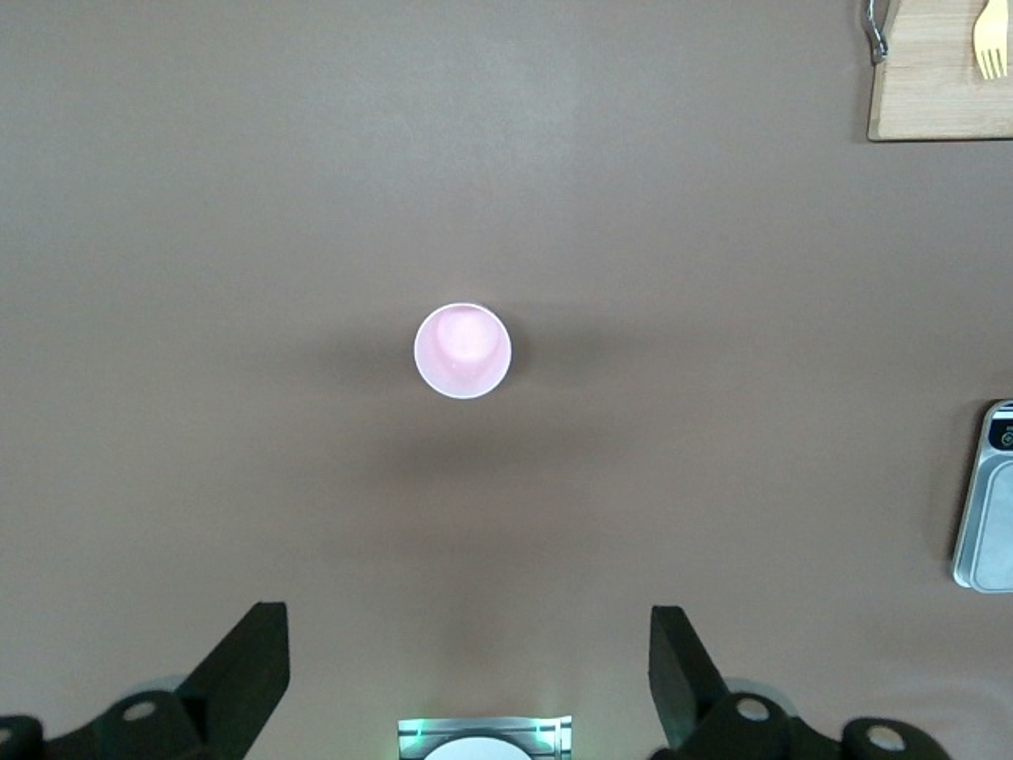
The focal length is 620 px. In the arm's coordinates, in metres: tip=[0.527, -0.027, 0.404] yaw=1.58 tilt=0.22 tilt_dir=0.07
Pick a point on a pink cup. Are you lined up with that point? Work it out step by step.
Pink cup: at (462, 341)
Spot straight below the gripper: (492, 320)
Gap right in the image ≈ -0.027 m
Gap up in the image ≈ -0.020 m
Image right, in the arm's axes = (cos(yaw), sin(yaw)) = (cos(1.58), sin(1.58)) = (-0.009, 1.000)
Image up, in the arm's axes = (-sin(yaw), cos(yaw)) = (-1.000, -0.009)
Move = gap right · image right + gap up · image up = -0.027 · (-0.009, 1.000) + (-0.020) · (-1.000, -0.009) = (0.020, -0.027) m
New position = tip + move = (0.527, -0.027) + (0.020, -0.027) = (0.547, -0.054) m
Length of the move = √(0.020² + (-0.027)²) = 0.034 m
Lined up (within 0.02 m)? 0.034 ≥ 0.02, so no
